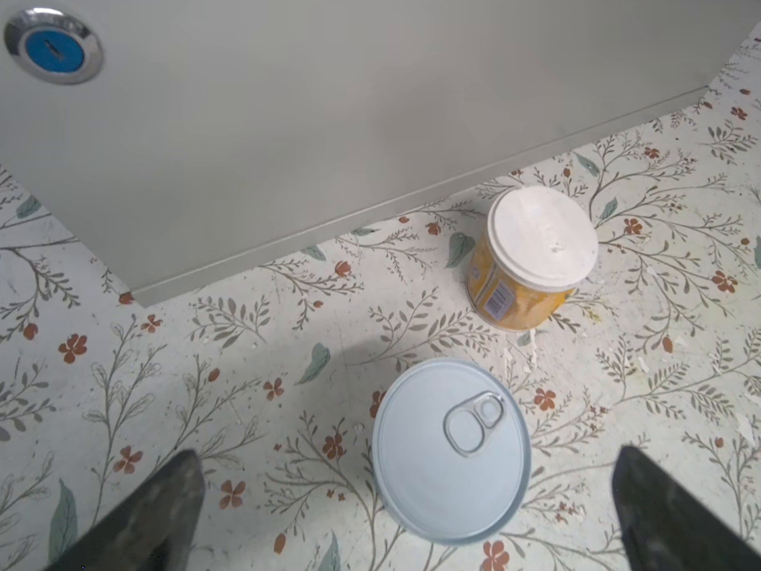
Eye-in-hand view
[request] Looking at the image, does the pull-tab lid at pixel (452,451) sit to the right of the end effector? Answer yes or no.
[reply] yes
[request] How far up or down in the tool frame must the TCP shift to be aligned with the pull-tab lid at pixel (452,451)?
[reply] down: 8.4 centimetres
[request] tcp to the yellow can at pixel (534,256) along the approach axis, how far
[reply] ~14.2 centimetres
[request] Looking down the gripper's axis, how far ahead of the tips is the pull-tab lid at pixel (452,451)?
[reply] ~7.0 centimetres
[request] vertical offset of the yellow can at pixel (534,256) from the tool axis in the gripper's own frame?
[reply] down: 2.7 centimetres
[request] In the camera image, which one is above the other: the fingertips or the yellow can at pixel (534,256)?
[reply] the yellow can at pixel (534,256)
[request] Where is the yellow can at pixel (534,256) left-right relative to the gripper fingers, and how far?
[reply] right: 7.5 centimetres
